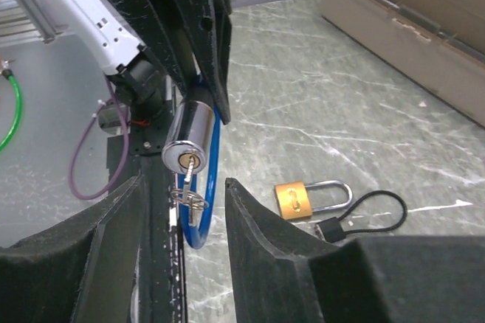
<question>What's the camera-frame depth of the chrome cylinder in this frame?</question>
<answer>Roughly 16.4 centimetres</answer>
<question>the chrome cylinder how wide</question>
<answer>Roughly 2.3 centimetres</answer>
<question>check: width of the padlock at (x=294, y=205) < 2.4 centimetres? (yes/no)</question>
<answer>No</answer>
